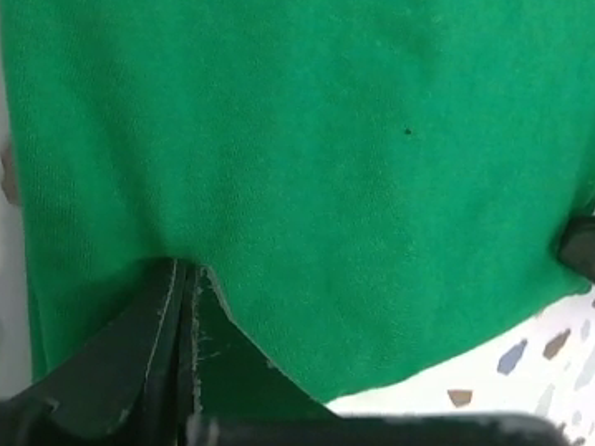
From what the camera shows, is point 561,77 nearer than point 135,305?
No

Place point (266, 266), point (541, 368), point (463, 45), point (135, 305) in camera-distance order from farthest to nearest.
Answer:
point (541, 368) → point (463, 45) → point (266, 266) → point (135, 305)

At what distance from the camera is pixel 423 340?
8.46 inches

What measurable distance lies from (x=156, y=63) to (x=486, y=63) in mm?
108

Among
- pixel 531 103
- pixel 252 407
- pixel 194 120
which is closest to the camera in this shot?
pixel 252 407

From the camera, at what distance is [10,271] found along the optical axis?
128 millimetres

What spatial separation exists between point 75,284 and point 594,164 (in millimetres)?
198

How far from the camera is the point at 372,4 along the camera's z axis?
0.161 meters

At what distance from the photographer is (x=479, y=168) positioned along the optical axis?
207mm

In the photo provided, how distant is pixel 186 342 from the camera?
9.7 cm

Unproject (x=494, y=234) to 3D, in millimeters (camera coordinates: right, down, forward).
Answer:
(64, 3, 223)

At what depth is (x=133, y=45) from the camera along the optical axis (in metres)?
0.123

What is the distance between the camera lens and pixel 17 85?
0.370 ft

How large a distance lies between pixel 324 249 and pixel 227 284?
0.101 feet

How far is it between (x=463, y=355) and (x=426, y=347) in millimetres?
34

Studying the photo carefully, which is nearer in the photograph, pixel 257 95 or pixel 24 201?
pixel 24 201

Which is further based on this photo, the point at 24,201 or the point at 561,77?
the point at 561,77

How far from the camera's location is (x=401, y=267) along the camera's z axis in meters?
0.195

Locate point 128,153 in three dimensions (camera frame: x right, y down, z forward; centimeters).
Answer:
(-3.5, -1.4, 12.9)

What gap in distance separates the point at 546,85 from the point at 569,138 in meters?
0.026

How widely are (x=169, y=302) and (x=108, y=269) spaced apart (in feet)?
0.084

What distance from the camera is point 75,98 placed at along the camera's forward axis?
0.392 ft

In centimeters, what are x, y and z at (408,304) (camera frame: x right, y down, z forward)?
(3.3, 2.4, 20.3)
